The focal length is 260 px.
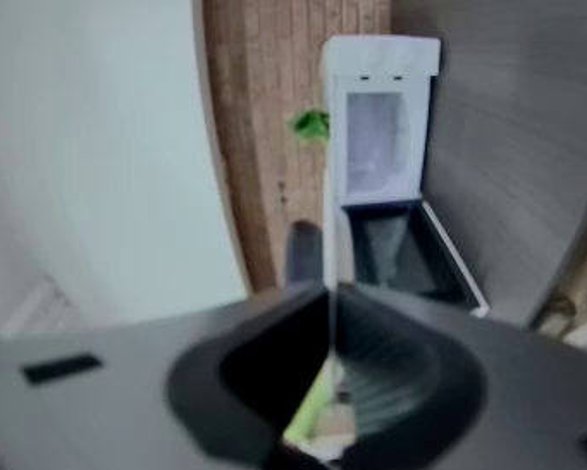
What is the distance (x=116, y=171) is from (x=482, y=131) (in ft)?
3.930

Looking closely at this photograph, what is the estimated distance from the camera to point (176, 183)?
94.5cm

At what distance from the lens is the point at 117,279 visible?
1356 millimetres

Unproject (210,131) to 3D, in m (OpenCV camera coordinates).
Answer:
(-0.299, -0.347, 0.846)

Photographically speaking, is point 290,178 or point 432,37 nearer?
point 432,37

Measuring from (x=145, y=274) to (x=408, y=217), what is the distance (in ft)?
4.151

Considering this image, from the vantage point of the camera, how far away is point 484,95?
315mm

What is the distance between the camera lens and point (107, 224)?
1115mm

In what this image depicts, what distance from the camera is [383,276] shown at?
20.97 inches

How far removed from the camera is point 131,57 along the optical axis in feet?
2.183

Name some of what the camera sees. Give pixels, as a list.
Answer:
- green stem (315, 405)

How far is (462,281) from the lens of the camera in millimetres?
462

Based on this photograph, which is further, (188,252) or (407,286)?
(188,252)

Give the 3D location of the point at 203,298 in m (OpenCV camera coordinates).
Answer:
(-0.456, 0.334, 1.357)

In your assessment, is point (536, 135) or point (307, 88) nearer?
point (536, 135)

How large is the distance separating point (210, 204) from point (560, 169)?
3.312 feet

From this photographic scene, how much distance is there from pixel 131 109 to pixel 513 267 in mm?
1130

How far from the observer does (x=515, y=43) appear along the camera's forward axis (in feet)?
0.693
